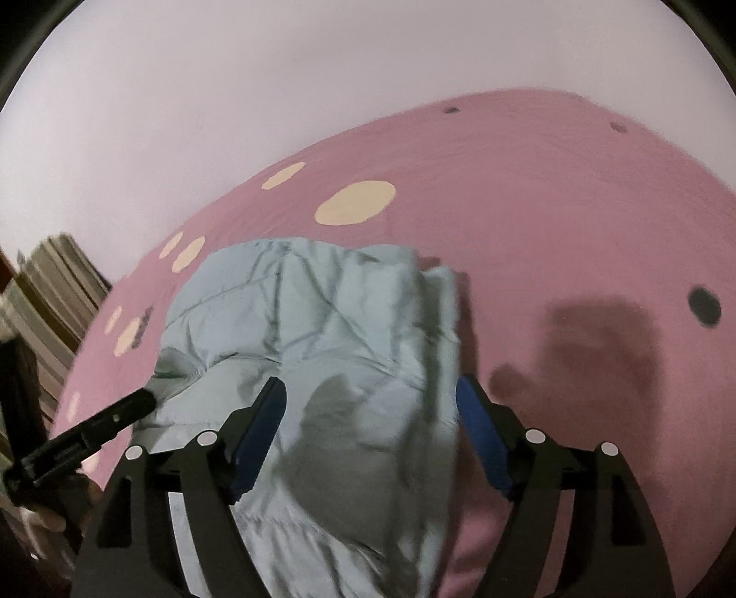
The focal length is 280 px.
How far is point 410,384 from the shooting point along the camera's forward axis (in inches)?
5.14

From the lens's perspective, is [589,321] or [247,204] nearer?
[589,321]

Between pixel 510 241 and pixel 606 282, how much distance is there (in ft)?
0.28

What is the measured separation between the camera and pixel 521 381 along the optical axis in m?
0.14

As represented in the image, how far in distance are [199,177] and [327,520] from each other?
744 millimetres

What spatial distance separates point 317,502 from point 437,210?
0.835 feet

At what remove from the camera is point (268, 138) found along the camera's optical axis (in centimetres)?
50.8

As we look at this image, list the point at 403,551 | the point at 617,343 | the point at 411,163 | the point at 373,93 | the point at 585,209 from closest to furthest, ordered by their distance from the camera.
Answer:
1. the point at 403,551
2. the point at 617,343
3. the point at 585,209
4. the point at 411,163
5. the point at 373,93

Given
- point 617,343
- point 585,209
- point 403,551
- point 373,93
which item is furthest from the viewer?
point 373,93

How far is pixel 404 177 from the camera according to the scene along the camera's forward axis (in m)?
0.32

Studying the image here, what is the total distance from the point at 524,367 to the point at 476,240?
4.56 inches

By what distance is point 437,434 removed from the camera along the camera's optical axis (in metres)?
0.12

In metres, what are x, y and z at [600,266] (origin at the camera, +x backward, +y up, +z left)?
(-0.156, 0.033, -0.164)

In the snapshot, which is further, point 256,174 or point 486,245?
point 256,174

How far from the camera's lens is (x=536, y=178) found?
23.1 cm

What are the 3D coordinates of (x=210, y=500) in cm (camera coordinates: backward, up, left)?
(-4.7, -4.3, 3.8)

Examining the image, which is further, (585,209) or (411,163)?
(411,163)

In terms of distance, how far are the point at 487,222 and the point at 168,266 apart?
0.54m

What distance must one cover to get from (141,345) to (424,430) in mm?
415

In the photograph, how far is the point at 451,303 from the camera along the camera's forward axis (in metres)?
0.16

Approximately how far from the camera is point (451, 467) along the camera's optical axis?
114mm

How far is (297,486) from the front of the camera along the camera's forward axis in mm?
109

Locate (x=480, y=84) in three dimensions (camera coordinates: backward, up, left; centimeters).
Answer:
(-41.4, 46.3, -21.7)
